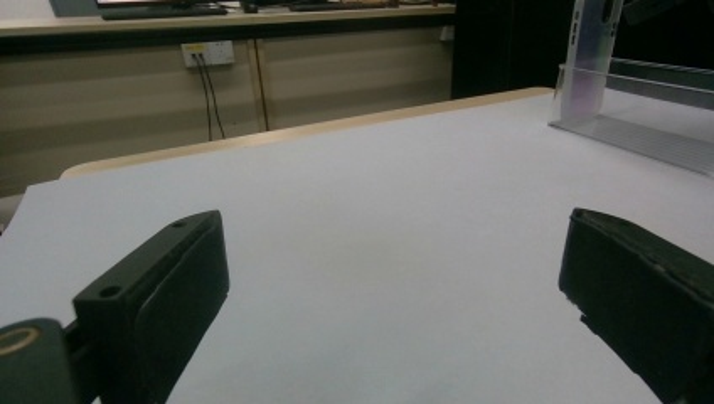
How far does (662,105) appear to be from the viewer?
35.2 centimetres

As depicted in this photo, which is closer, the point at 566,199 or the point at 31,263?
the point at 31,263

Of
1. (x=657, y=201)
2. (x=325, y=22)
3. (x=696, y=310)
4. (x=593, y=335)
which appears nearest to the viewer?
(x=696, y=310)

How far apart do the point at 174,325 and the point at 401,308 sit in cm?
15.2

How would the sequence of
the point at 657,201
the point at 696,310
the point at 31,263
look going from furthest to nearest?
the point at 657,201 → the point at 31,263 → the point at 696,310

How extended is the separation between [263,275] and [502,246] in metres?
0.16

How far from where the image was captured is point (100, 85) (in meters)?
1.18

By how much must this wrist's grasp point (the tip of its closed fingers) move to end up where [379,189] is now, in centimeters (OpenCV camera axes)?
(1.0, -1.7, 20.9)

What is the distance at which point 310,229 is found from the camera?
0.890 ft

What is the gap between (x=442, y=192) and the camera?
1.033 feet

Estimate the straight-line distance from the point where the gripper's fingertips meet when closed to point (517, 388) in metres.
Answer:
0.11

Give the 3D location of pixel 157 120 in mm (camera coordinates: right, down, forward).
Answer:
(-714, -292, 1305)

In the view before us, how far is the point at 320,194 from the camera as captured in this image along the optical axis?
0.32 metres

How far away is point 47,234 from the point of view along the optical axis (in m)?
0.27

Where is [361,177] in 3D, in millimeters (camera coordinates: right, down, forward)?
(5, -22, 341)

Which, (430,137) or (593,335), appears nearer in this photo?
(593,335)

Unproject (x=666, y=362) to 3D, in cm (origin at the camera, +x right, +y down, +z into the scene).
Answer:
(5.7, 3.0, 6.7)

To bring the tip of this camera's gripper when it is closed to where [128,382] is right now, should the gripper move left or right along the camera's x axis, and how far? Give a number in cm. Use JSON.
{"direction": "left", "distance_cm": 4.8}

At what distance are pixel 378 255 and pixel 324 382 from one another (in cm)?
9.6

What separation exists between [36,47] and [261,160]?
1.16m

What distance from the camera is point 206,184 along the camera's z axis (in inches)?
13.04

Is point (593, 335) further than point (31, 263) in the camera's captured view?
No

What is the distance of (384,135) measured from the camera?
1.413 feet

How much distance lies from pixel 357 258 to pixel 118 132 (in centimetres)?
134.5

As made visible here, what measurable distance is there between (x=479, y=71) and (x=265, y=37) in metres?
0.80

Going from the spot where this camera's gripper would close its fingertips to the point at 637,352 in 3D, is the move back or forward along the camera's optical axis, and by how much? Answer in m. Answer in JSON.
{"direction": "back", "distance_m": 0.039}

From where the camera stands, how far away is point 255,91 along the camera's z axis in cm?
144.4
